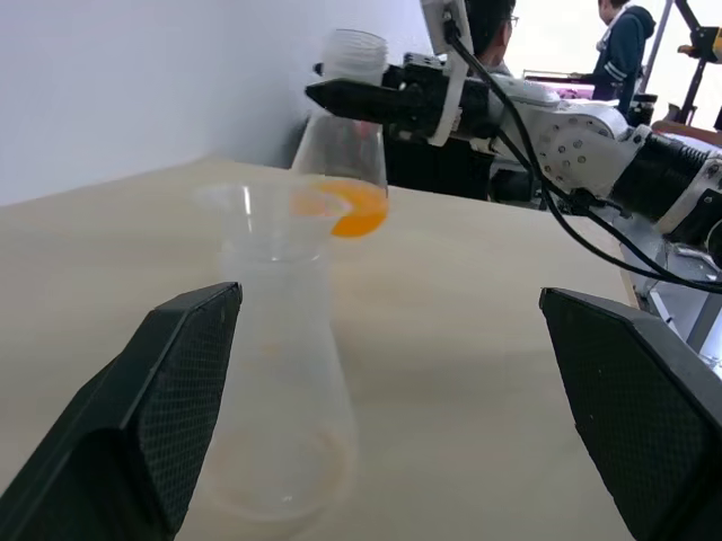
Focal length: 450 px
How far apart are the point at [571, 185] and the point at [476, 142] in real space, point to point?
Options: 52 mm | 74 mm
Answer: 74 mm
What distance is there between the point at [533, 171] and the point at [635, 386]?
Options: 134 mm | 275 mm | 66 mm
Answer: 275 mm
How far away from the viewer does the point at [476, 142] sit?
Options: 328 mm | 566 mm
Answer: 328 mm
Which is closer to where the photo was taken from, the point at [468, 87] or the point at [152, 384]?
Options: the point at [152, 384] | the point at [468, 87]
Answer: the point at [152, 384]
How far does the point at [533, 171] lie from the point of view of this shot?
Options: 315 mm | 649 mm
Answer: 315 mm
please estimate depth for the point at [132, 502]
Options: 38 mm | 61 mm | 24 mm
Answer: 61 mm
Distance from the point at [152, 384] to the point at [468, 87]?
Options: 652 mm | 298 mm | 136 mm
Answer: 298 mm
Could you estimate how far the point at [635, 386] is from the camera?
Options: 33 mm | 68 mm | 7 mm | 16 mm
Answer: 68 mm
